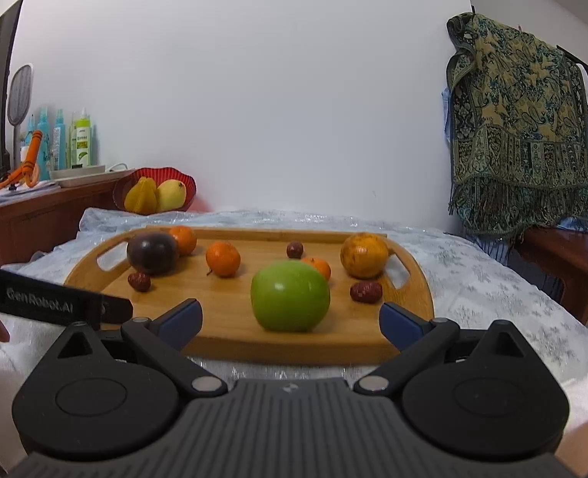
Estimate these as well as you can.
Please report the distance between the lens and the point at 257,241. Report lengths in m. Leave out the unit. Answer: 0.414
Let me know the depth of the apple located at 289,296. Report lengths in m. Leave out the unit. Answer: 0.185
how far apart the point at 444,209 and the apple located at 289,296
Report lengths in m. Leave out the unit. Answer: 0.708
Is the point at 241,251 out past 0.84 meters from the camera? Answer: No.
